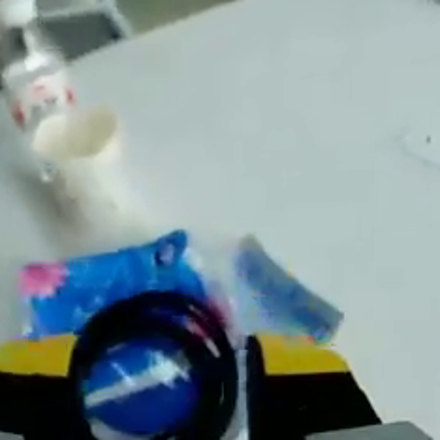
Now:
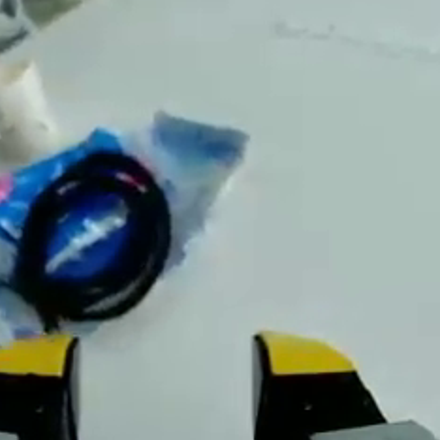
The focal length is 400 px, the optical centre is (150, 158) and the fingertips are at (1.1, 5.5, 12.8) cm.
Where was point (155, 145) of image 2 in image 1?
[237, 276]
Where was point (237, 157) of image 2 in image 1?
[328, 333]
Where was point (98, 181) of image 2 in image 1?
[162, 323]
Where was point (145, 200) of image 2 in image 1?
[213, 364]
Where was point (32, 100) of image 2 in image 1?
[103, 179]
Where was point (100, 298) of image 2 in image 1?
out of view
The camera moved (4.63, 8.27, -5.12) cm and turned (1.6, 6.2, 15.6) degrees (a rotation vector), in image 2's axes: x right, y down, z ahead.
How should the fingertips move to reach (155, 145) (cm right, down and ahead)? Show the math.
Same point in image 1: (237, 276)
Lens distortion: small
Corrected for the turn = (237, 276) rotated by (-1.6, -6.2, -15.6) degrees = (223, 264)
Shift in y = 264 - 145 = 119 px
Pixels from centre = 264 - 158 = 106 px
Depth = (focal length * move down - pixels from centre * move ahead) / shift = (400 * 8.27 - 106 * (-5.12)) / 119 = (3308 - (-542.72)) / 119 = 3850.72 / 119 = 32.4 cm
Right of the camera = (x - centre x) * depth / focal length = (155 - 150) * 32.4 / 400 = 0.4 cm
Down from the camera = (y - centre y) * depth / focal length = (145 - 158) * 32.4 / 400 = -1.1 cm
From the fingertips = (right, down, depth) - fingertips = (0.4, -1.1, 32.4) - (1.1, 5.5, 12.8) = (-0.7, -6.6, 19.6) cm
If I closed now, would that point be between the fingertips? no
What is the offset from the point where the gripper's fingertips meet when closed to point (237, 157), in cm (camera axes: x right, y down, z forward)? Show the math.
Same point in image 1: (328, 333)
Lens distortion: too large to triangulate
Depth ~ 26.0 cm
Right of the camera = (x - centre x) * depth / focal length = (237 - 150) * 26.0 / 400 = 5.7 cm
Down from the camera = (y - centre y) * depth / focal length = (157 - 158) * 26.0 / 400 = -0.1 cm
From the fingertips = (right, down, depth) - fingertips = (5.7, -0.1, 26.0) - (1.1, 5.5, 12.8) = (4.6, -5.6, 13.2) cm
If I closed now, would that point be between the fingertips? no
